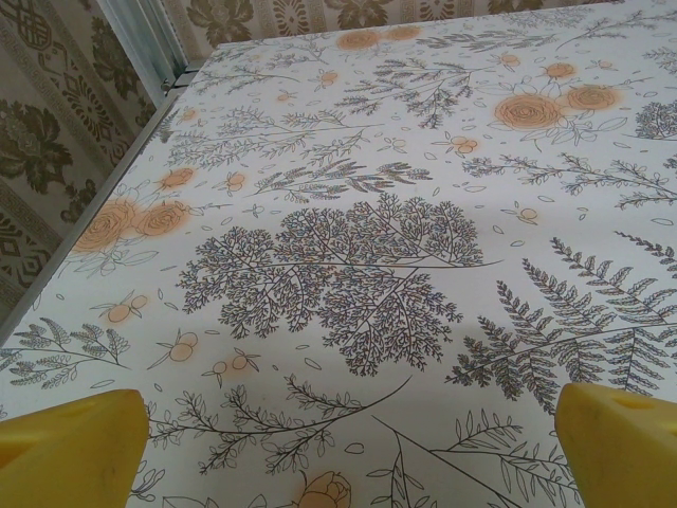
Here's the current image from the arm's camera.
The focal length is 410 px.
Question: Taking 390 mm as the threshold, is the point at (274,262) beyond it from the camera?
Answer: no

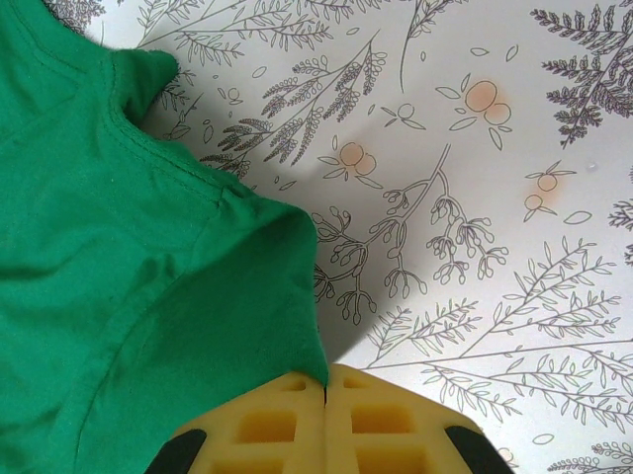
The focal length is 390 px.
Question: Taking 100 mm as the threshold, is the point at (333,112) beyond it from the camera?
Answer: yes

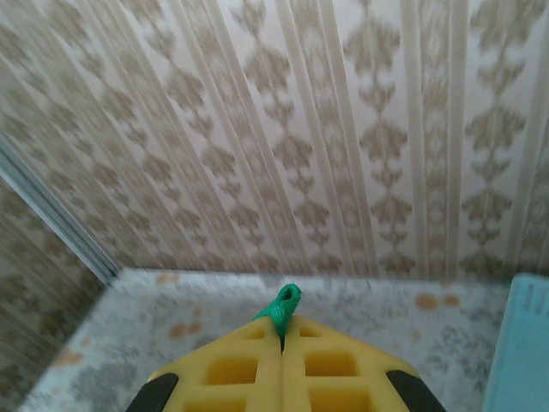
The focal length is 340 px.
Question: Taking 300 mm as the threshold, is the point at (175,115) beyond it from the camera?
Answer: yes

